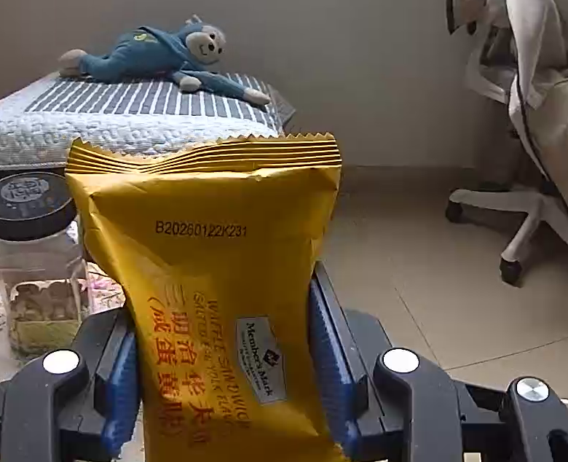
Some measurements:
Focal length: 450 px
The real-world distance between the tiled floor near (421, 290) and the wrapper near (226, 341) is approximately 38.8 inches.
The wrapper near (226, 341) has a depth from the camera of 4.0 inches.
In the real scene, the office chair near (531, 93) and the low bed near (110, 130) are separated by 32.5 inches, point to point.
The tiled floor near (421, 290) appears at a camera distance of 40.2 inches.
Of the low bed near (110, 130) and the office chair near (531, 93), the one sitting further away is the office chair.
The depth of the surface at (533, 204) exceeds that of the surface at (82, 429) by 44.2 inches.
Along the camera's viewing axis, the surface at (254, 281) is 4.2 inches out.
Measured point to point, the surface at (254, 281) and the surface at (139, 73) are 35.1 inches apart.
